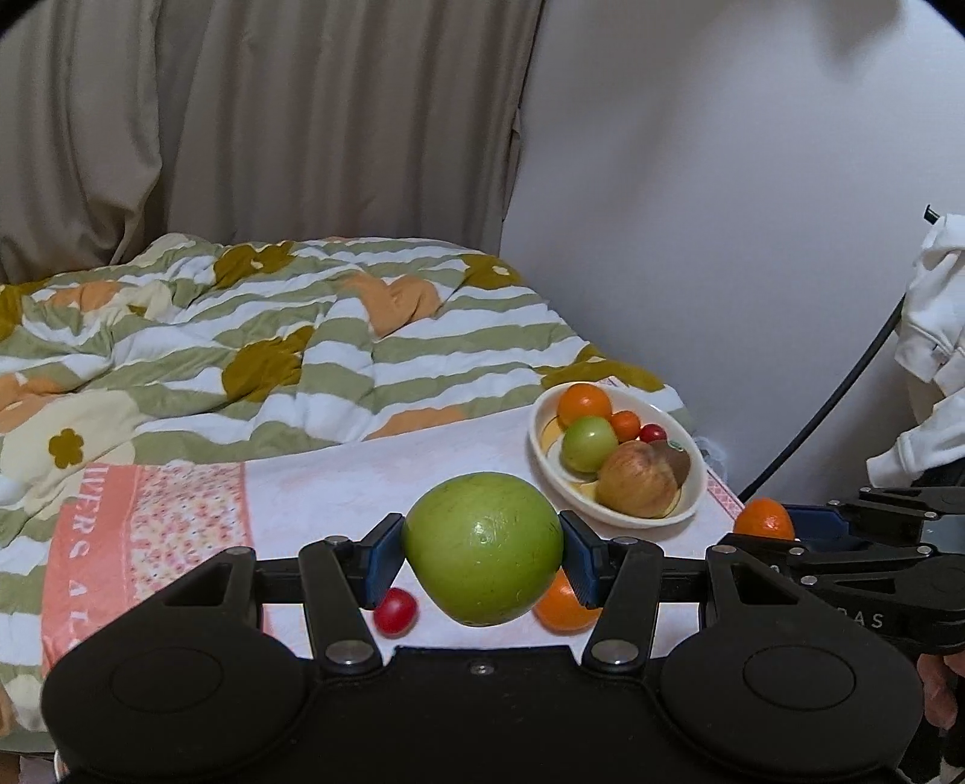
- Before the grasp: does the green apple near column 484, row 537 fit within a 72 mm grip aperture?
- yes
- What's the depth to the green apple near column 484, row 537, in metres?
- Roughly 0.121 m.
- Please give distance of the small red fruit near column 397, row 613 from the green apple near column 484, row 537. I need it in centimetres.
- The distance is about 19.3 cm.
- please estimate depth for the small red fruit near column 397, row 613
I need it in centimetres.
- The depth is 27.8 cm.
